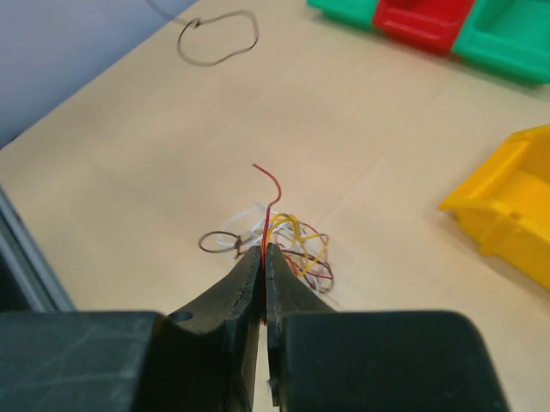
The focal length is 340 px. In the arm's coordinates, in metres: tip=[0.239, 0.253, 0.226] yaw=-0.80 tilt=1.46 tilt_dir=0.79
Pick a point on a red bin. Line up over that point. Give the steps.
Red bin: at (428, 23)
Where the gripper would land: (316, 346)
Offset right in the image ≈ 0.180 m
Offset up in the image ≈ 0.372 m
Image right, in the arm's axes = (cos(yaw), sin(yaw)) = (cos(-0.80), sin(-0.80)) = (0.697, -0.717)
Image up, in the arm's axes = (-sin(yaw), cos(yaw)) = (0.717, 0.697)
Move = offset right × image right + offset up × image up = 0.180 × (0.697, -0.717) + 0.372 × (0.717, 0.697) = (0.392, 0.130) m
Goal = tip + move = (0.239, 0.253) + (0.392, 0.130) = (0.631, 0.383) m
Distance to move = √(0.392² + 0.130²) = 0.413 m
Lined up before the move (within 0.02 m)? 0.413 ≥ 0.02, so no
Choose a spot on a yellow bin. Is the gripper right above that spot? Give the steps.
Yellow bin: at (501, 206)
Where the gripper would land: (316, 346)
Offset right in the image ≈ 0.161 m
Offset up in the image ≈ 0.079 m
Image right, in the arm's axes = (cos(yaw), sin(yaw)) = (cos(-0.80), sin(-0.80)) = (0.697, -0.717)
Image up, in the arm's axes = (-sin(yaw), cos(yaw)) = (0.717, 0.697)
Move = offset right × image right + offset up × image up = 0.161 × (0.697, -0.717) + 0.079 × (0.717, 0.697) = (0.169, -0.060) m
Goal = tip + move = (0.239, 0.253) + (0.169, -0.060) = (0.408, 0.193) m
Distance to move = √(0.169² + (-0.060)²) = 0.179 m
Lined up (within 0.02 m)? 0.179 ≥ 0.02, so no
